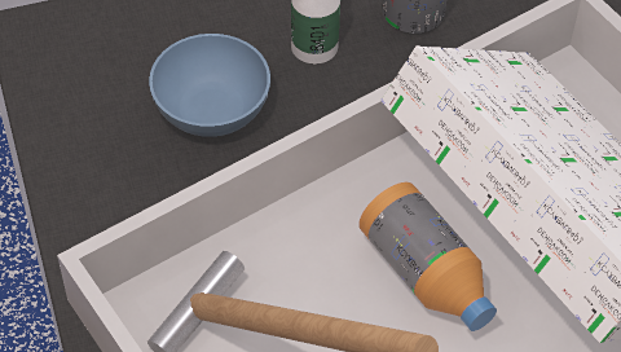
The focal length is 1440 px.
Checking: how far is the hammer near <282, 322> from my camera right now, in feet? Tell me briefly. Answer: The hammer near <282, 322> sits about 3.8 feet away.
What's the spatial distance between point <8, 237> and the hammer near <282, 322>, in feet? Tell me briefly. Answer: About 4.5 feet, straight-line.
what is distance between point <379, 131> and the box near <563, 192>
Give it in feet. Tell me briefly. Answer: They're about 0.8 feet apart.
